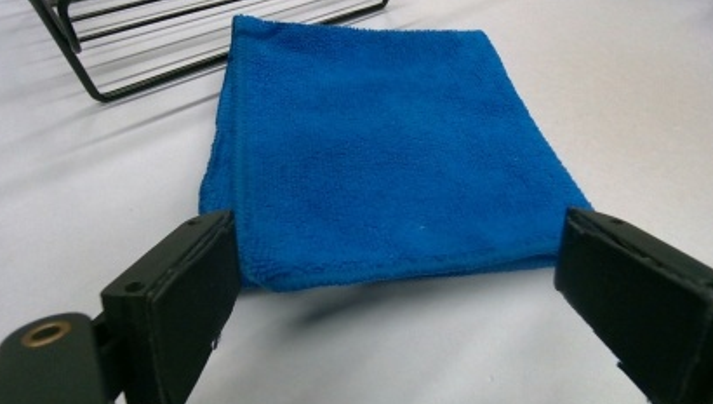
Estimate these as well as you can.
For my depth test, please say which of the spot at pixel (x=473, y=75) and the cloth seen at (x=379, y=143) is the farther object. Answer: spot at pixel (x=473, y=75)
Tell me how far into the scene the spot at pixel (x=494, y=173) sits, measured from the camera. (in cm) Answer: 17.0
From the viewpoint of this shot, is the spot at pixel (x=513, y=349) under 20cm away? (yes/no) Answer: Yes
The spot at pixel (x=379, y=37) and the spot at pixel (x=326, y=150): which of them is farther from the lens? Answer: spot at pixel (x=379, y=37)
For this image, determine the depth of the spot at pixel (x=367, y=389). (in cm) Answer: 12.5
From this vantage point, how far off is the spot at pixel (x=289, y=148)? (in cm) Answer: 16.7
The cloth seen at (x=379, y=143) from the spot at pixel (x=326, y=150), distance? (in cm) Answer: 2.5
